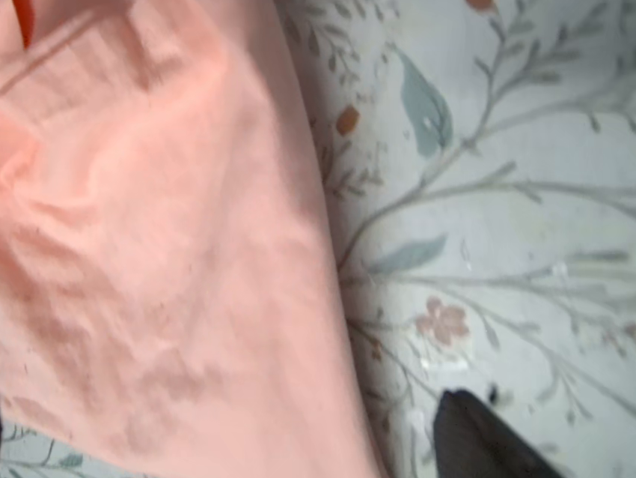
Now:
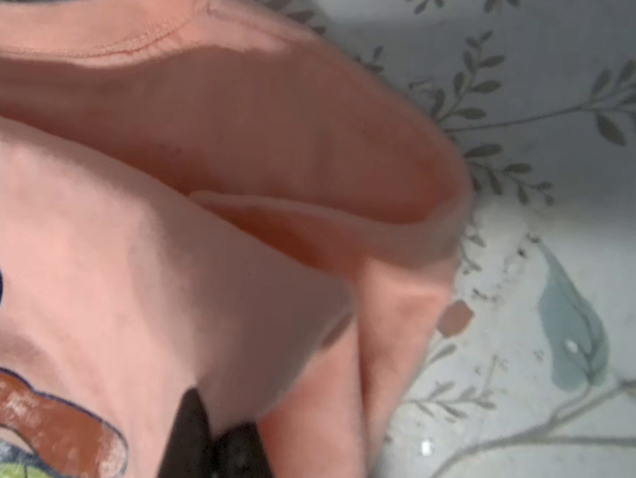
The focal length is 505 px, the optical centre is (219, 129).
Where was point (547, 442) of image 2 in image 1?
[421, 200]
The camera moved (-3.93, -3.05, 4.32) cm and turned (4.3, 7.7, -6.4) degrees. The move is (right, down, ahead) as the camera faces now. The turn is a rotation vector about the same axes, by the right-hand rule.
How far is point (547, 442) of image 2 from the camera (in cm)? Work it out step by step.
Same point in image 1: (421, 200)
Lens distortion: small, but non-square pixels can throw off triangulation
Estimated depth ≈ 11.9 cm
